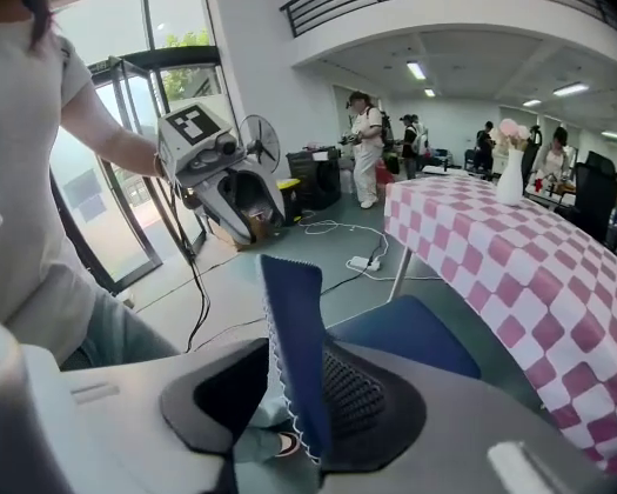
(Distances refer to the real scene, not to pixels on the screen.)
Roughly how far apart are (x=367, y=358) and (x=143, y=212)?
2.848 metres

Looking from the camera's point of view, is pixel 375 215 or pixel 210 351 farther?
pixel 375 215

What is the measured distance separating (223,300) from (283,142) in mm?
2593

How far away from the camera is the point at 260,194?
0.240 m

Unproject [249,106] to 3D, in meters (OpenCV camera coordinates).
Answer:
(-0.797, -2.032, 2.100)

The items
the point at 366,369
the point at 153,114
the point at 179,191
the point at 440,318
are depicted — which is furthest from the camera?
the point at 153,114

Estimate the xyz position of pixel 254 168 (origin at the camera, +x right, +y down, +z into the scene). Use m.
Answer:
(-0.073, -0.110, 0.229)

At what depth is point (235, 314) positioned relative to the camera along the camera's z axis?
116.5cm

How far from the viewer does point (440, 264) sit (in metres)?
0.572

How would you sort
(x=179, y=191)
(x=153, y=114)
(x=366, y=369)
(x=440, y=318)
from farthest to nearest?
(x=153, y=114), (x=440, y=318), (x=179, y=191), (x=366, y=369)

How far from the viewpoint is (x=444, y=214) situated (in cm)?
50.4

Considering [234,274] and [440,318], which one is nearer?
[440,318]

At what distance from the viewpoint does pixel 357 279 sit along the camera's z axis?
1.341m

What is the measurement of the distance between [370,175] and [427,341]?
2.259 meters

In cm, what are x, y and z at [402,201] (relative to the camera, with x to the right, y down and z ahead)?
(40.6, -19.6, 71.8)

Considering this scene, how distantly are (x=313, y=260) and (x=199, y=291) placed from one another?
1.097m

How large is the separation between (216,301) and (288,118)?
9.785ft

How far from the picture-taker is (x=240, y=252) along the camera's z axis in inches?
74.65

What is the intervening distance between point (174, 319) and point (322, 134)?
12.735 ft

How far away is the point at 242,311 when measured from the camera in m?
1.185

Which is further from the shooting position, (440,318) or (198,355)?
(440,318)

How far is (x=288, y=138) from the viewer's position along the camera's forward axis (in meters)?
2.746

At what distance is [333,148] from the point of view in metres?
2.312
